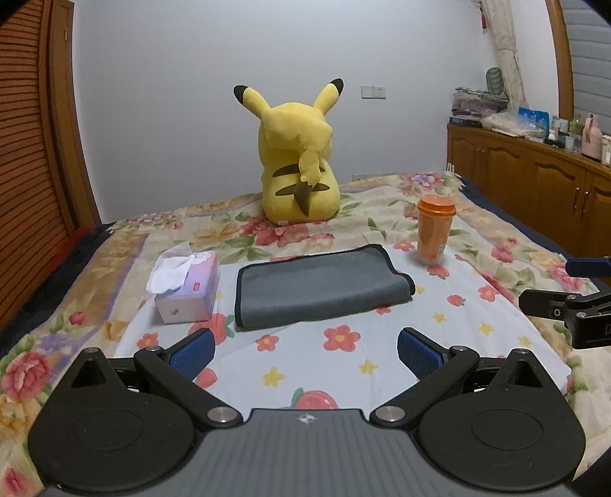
viewer distance to the white flowered cloth located at <344, 367>:
365 millimeters
orange lidded cup in view:
yes
straight-line distance the tissue box located at <187, 289> to the point at <131, 64>:
1772 millimeters
depth to the point at <254, 289>:
517 millimeters
the yellow plush toy camera distance:
774 millimeters
